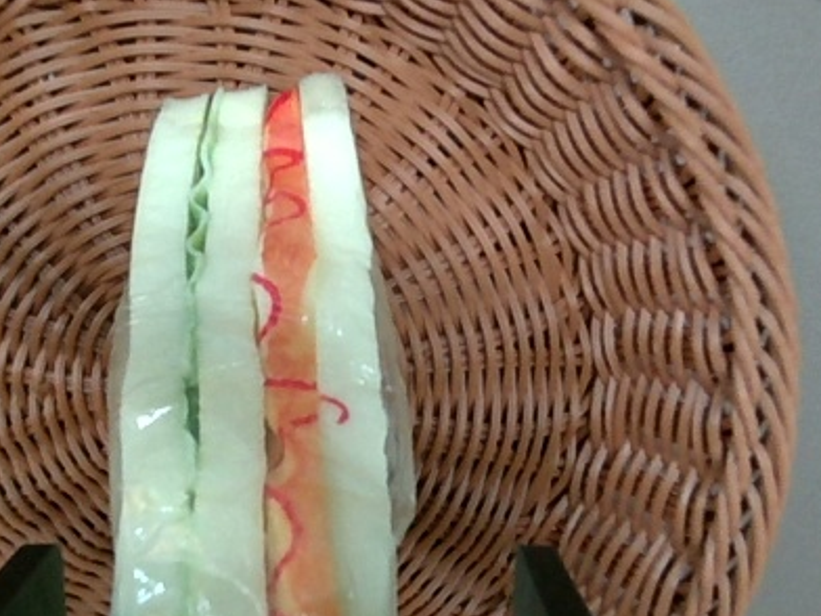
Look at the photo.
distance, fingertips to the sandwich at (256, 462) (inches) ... 1.2
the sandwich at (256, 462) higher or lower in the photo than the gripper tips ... higher
